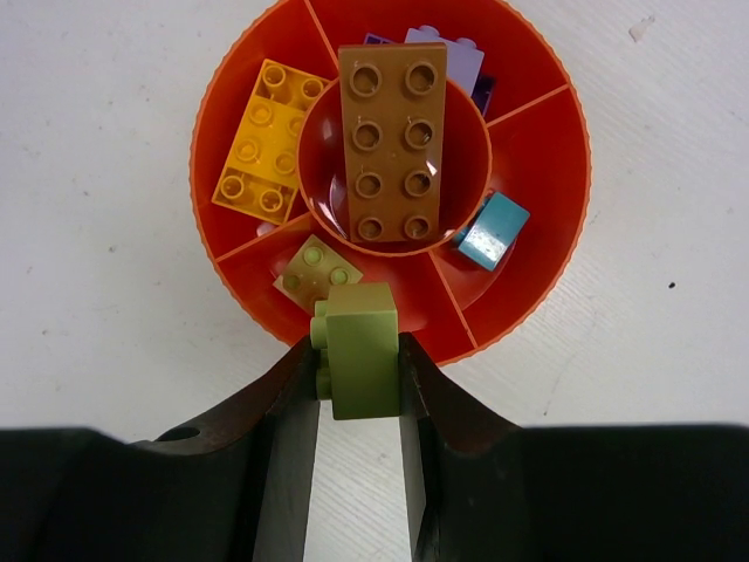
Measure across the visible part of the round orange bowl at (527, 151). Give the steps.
Physical size ≈ 14.7 cm
Edges: (191, 182), (589, 182)
Size in pixels = 589 − 191 = 398 px
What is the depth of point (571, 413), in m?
0.272
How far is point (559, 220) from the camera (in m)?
0.184
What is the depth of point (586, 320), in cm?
26.8
